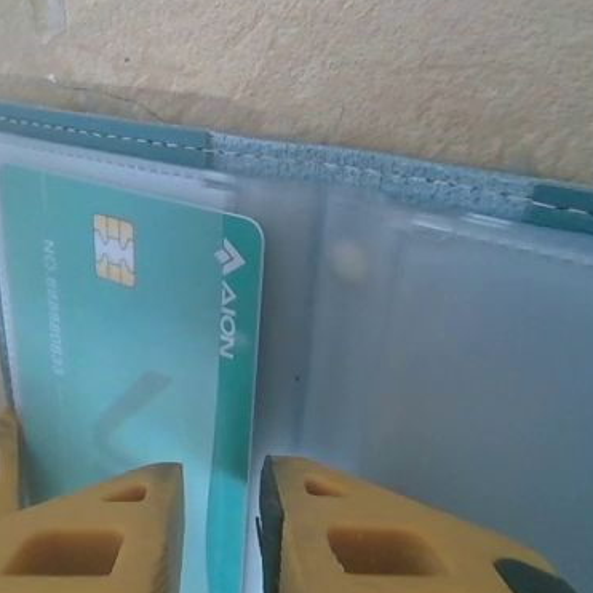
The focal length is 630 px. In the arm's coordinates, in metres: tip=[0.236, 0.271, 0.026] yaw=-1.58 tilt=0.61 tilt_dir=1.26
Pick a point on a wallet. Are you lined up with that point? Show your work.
Wallet: at (515, 362)
Spot straight below the gripper: (252, 465)
Error right in the picture ≈ 0.035 m
Error up in the picture ≈ 0.026 m
Picture right, in the arm's axes = (cos(yaw), sin(yaw)) = (cos(-1.58), sin(-1.58)) = (-0.009, -1.000)
Picture up, in the arm's axes = (-sin(yaw), cos(yaw)) = (1.000, -0.009)
Move = error right · picture right + error up · picture up = 0.035 · (-0.009, -1.000) + 0.026 · (1.000, -0.009) = (0.026, -0.035) m
Target = tip + move = (0.236, 0.271) + (0.026, -0.035) = (0.262, 0.236) m
Distance to move = √(0.026² + (-0.035)²) = 0.044 m
Lined up (within 0.02 m)? 0.044 ≥ 0.02, so no
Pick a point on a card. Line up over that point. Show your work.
Card: at (131, 314)
Spot straight below the gripper: (252, 465)
Error right in the picture ≈ -0.023 m
Error up in the picture ≈ 0.022 m
Picture right, in the arm's axes = (cos(yaw), sin(yaw)) = (cos(-1.58), sin(-1.58)) = (-0.009, -1.000)
Picture up, in the arm's axes = (-sin(yaw), cos(yaw)) = (1.000, -0.009)
Move = error right · picture right + error up · picture up = -0.023 · (-0.009, -1.000) + 0.022 · (1.000, -0.009) = (0.022, 0.023) m
Target = tip + move = (0.236, 0.271) + (0.022, 0.023) = (0.258, 0.294) m
Distance to move = √(0.022² + 0.023²) = 0.032 m
Lined up before the move (within 0.02 m)? 0.032 ≥ 0.02, so no
